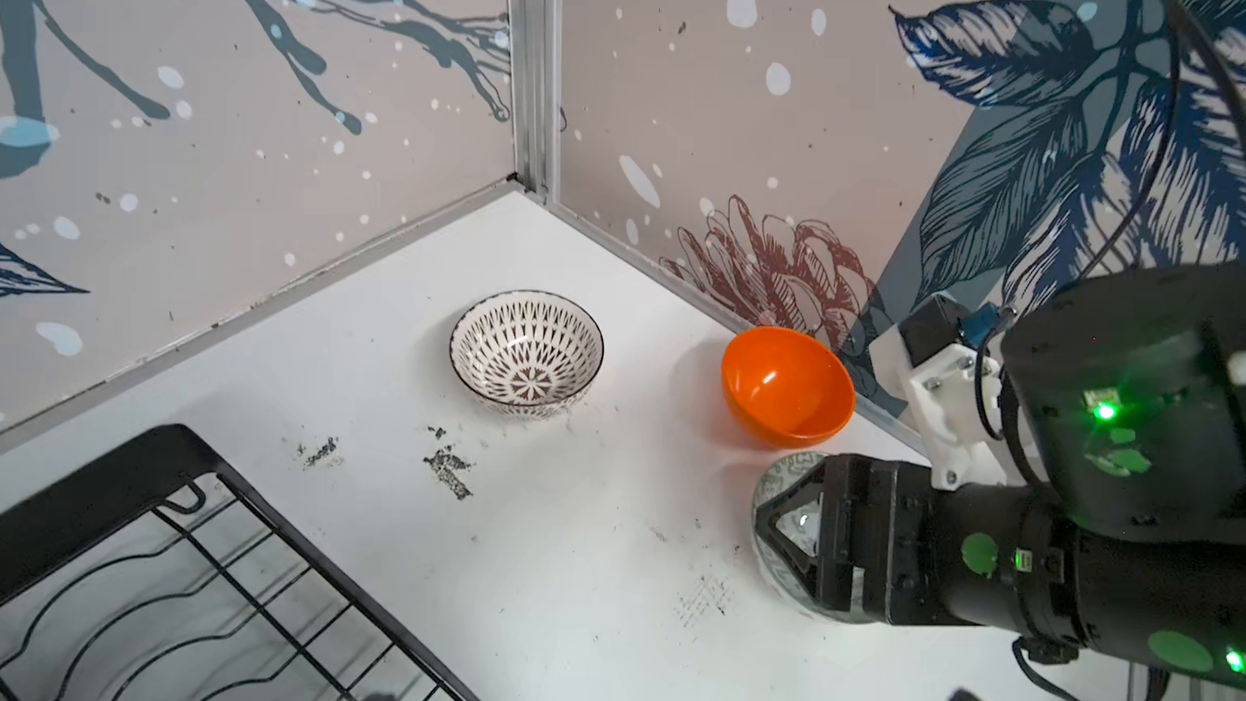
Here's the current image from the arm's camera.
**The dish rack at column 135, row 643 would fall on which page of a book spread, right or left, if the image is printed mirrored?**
right

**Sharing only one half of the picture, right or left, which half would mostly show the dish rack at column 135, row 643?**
left

